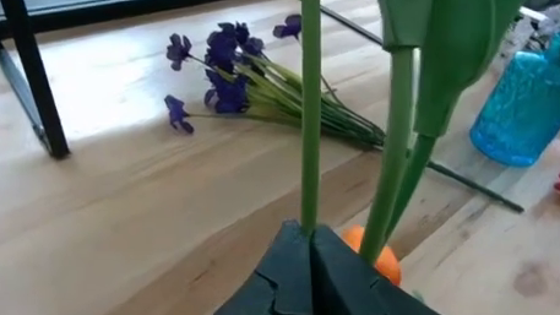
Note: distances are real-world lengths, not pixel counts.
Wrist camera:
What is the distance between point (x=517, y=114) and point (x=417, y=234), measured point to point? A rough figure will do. 15cm or so.
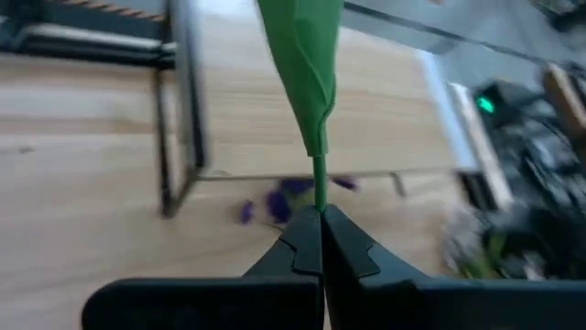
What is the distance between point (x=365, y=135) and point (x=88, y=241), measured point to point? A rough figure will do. 31cm or so.
